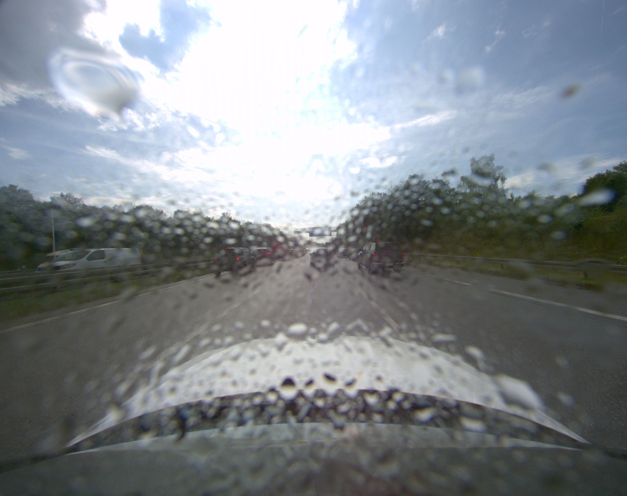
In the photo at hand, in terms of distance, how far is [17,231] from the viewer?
2733 centimetres

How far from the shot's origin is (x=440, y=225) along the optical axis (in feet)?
112

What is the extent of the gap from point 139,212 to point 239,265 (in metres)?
77.1

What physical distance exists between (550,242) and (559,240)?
0.50 m

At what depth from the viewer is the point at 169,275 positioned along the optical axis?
38.1ft

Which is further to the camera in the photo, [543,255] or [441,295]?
[543,255]

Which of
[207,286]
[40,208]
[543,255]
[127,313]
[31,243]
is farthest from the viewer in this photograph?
[31,243]

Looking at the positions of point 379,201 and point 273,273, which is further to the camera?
point 379,201

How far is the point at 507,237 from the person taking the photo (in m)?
22.3

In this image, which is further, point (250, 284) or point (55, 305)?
point (250, 284)

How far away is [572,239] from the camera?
16259 millimetres

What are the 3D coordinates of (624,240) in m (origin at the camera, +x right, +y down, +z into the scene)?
(17.55, -0.34, 13.44)

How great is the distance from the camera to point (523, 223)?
20.2 meters

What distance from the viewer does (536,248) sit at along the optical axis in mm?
17920

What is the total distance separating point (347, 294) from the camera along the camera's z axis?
7.46 metres

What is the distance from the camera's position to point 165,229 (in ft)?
249

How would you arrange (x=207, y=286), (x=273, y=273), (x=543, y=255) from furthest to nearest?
(x=543, y=255), (x=273, y=273), (x=207, y=286)

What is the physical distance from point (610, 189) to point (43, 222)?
121m

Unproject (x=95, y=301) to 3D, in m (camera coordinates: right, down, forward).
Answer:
(-6.94, 1.69, 7.31)

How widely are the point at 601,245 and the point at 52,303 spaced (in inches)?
1005

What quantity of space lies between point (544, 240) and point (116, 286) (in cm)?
2638

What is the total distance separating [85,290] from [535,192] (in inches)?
2156

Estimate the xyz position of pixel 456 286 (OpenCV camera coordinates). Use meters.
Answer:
(5.13, 1.45, 8.71)
